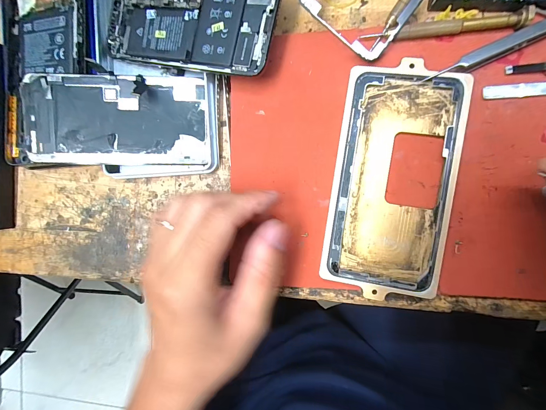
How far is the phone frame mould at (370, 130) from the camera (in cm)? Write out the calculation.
Endpoints: (417, 57), (376, 301)
Actual span ≈ 18.5 cm
Span in the image = √((417 - 376)² + (301 - 57)²) = 247 px
Focal length ≈ 270 px
Distance = focal length · actual span / span in the image = 270 · 18.5 / 247 = 20.2 cm
